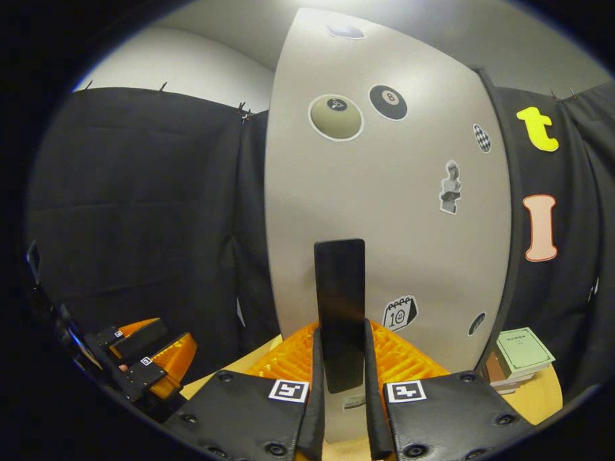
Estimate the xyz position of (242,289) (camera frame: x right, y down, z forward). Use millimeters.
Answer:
(-259, 253, 790)

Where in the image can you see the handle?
(339, 302)

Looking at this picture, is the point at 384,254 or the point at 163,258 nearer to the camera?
the point at 384,254

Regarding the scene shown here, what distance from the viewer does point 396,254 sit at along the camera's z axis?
0.544ft

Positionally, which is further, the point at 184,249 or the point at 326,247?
the point at 184,249

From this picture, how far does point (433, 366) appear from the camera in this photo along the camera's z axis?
0.074 meters

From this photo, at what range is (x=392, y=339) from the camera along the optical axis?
0.112 meters

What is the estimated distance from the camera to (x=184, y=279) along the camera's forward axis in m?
0.634

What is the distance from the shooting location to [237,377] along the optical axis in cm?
7.2

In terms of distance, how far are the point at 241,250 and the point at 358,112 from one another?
0.726 m

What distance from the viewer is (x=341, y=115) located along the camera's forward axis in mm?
145

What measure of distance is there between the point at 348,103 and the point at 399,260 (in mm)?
154

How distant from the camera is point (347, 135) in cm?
14.6

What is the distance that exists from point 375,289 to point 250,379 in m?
0.127

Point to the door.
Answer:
(387, 207)

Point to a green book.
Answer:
(523, 349)

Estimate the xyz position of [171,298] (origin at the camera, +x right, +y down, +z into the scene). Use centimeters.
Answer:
(-46.6, 24.6, 59.0)

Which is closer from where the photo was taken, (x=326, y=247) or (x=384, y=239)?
(x=326, y=247)

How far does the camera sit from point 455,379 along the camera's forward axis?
2.14 inches

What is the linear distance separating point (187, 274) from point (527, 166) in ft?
4.245
